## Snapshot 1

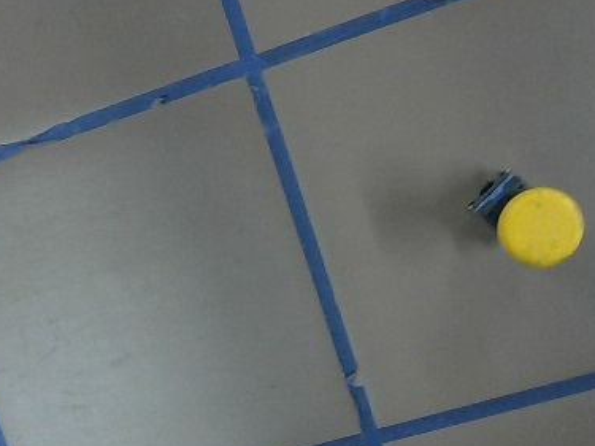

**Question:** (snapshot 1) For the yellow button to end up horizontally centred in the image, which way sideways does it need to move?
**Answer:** Left

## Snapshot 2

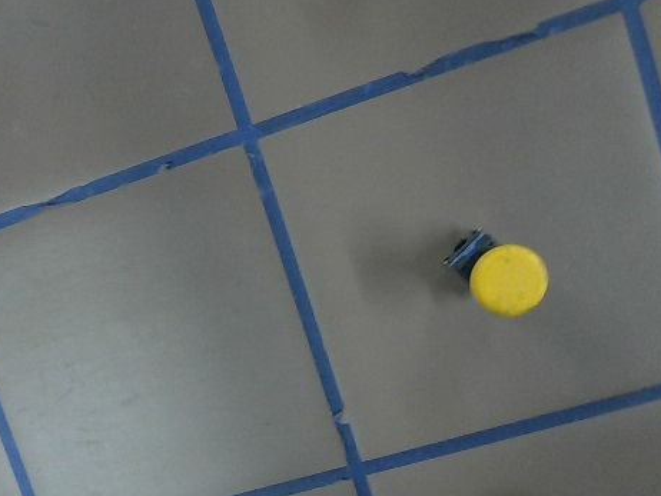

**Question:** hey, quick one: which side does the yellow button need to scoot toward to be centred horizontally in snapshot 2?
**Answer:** Left

